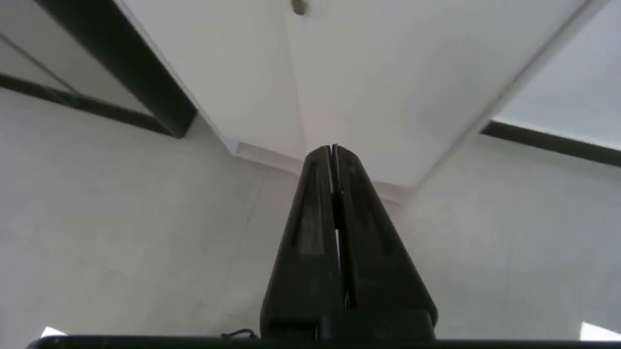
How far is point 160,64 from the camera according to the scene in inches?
33.81

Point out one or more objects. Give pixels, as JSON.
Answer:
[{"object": "white doors", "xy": [408, 78]}]
